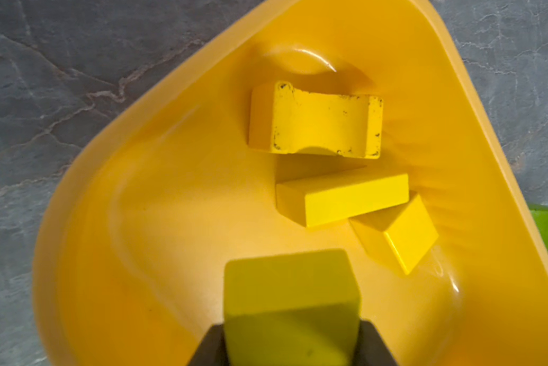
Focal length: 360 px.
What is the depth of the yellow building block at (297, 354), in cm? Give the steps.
Physical size ~ 2.8 cm
Opposite edges: (229, 362), (354, 348)
Size in pixels = sqrt((354 - 229)**2 + (362 - 348)**2) = 126 px
Distance = focal length * physical size / size in pixels = 360 * 2.8 / 126 = 8.0 cm
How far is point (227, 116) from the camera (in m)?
0.168
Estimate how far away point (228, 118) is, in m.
0.169
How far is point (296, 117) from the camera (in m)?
0.161
